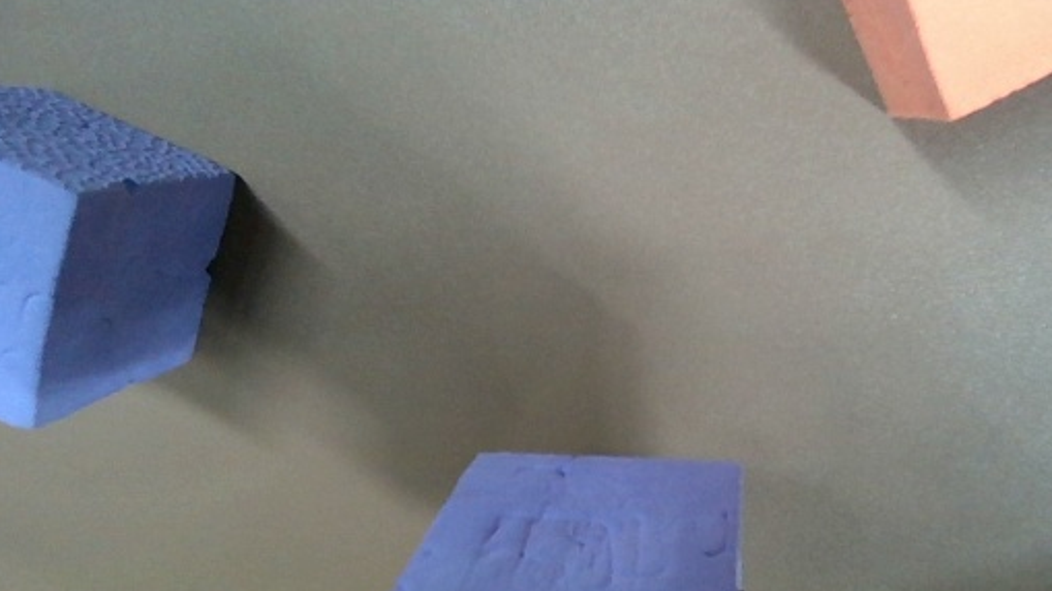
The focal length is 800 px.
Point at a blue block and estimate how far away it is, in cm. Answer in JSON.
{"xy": [91, 220], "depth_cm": 17.0}
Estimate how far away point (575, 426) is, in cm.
22.8
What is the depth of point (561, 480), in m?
0.171
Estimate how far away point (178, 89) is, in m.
0.212
